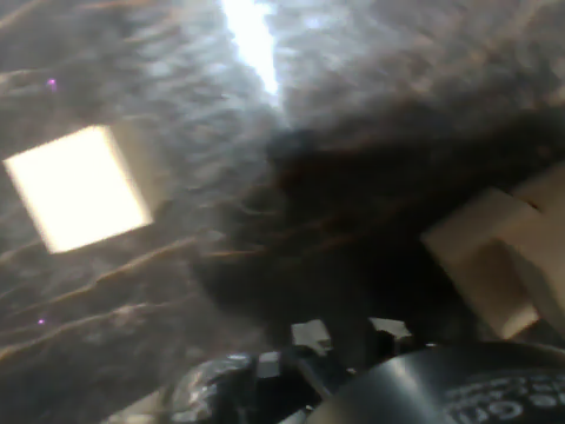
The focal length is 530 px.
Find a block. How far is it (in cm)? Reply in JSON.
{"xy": [88, 184], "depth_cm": 25.4}
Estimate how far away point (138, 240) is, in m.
0.312
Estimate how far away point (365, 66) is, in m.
0.284
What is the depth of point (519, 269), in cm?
24.6
